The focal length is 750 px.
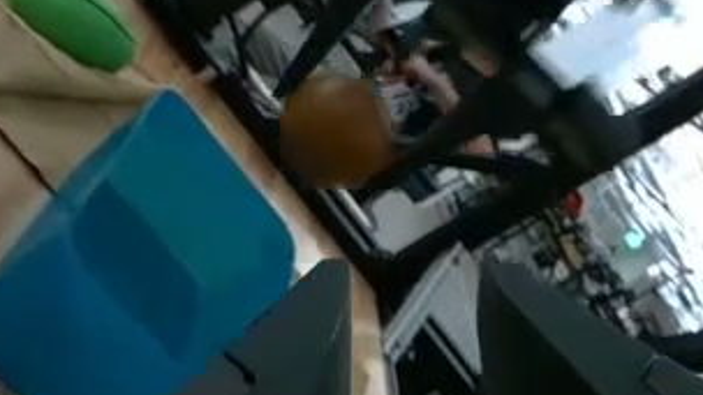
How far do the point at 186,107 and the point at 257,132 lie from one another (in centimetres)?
35.1

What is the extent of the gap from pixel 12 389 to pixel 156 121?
173 millimetres

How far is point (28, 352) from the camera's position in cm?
28.9

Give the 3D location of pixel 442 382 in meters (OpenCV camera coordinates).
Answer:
(0.108, 0.219, 0.896)

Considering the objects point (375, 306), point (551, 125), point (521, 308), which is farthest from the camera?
point (375, 306)

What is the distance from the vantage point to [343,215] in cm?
84.0

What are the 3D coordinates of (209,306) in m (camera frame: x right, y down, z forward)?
(-0.085, 0.065, 0.453)

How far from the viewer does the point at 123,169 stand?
0.440 meters

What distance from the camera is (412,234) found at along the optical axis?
876 mm

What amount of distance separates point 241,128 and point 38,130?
1.155 feet

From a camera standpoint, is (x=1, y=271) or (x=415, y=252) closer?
(x=1, y=271)

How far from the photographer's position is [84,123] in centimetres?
46.2

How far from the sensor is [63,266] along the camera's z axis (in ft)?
0.881

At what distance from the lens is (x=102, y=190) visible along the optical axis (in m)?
0.431

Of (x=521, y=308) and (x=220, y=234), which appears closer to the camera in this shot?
(x=521, y=308)

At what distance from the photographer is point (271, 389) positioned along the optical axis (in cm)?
6.8

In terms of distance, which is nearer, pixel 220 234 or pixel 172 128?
pixel 172 128

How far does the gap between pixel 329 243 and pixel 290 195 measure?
73 mm

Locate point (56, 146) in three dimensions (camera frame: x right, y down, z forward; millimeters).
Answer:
(-166, -29, 422)

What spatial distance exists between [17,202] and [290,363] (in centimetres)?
33.3

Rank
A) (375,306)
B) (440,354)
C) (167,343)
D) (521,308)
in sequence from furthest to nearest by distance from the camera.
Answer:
(440,354) > (375,306) > (167,343) > (521,308)

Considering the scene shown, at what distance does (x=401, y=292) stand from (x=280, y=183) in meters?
0.192

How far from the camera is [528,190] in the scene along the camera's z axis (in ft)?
2.662
